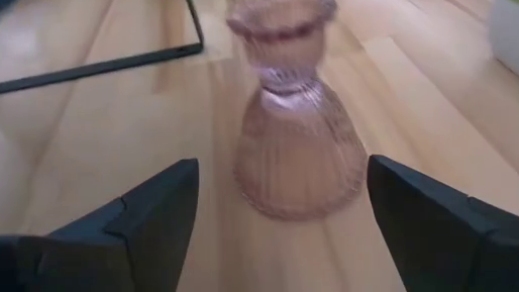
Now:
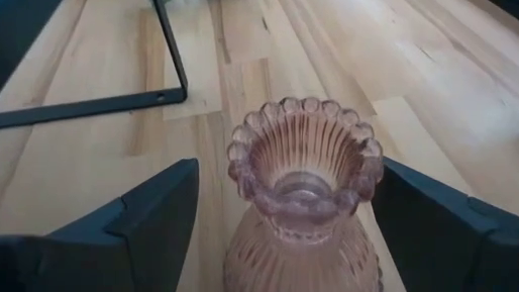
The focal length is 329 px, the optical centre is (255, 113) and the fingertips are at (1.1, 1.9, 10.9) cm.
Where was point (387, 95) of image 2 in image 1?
[375, 36]
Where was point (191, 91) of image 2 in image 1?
[207, 45]
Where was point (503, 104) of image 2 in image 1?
[480, 36]
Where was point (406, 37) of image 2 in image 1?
out of view
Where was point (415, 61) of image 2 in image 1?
[403, 9]
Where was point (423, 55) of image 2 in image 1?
[410, 4]
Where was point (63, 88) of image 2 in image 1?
[99, 52]
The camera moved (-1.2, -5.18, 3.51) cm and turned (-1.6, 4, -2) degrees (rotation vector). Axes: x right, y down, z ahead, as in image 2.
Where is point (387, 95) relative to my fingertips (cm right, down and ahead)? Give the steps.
In image 1: (375, 36)
Lens distortion: small
With the camera's turn undone = (375, 36) rotated by (1.6, -4, 2) degrees = (353, 32)
Parallax in y = 32 - 95 = -63 px
Pixels from centre = 32 - 113 = -81 px
Depth = (focal length * move down - pixels from centre * move ahead) / parallax = (329 * (-5.18) - (-81) * 3.51) / (-63) = (-1704.22 - (-284.31)) / (-63) = -1419.91 / (-63) = 22.5 cm
Right of the camera = (x - centre x) * depth / focal length = (387 - 255) * 22.5 / 329 = 9.0 cm
Down from the camera = (y - centre y) * depth / focal length = (95 - 113) * 22.5 / 329 = -1.2 cm
Offset = (right, down, depth) - fingertips = (9.0, -1.2, 22.5) - (1.1, 1.9, 10.9) = (7.9, -3.1, 11.6) cm
Between the fingers? no
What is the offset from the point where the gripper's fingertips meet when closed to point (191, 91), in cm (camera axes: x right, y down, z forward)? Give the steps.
In image 1: (207, 45)
Lens distortion: small
With the camera's turn undone = (207, 45) rotated by (1.6, -4, 2) degrees = (186, 32)
Parallax in y = 32 - 91 = -59 px
Pixels from centre = 32 - 113 = -81 px
Depth = (focal length * move down - pixels from centre * move ahead) / parallax = (329 * (-5.18) - (-81) * 3.51) / (-59) = (-1704.22 - (-284.31)) / (-59) = -1419.91 / (-59) = 24.1 cm
Right of the camera = (x - centre x) * depth / focal length = (191 - 255) * 24.1 / 329 = -4.7 cm
Down from the camera = (y - centre y) * depth / focal length = (91 - 113) * 24.1 / 329 = -1.6 cm
Offset = (right, down, depth) - fingertips = (-4.7, -1.6, 24.1) - (1.1, 1.9, 10.9) = (-5.8, -3.5, 13.2) cm
Between the fingers? no
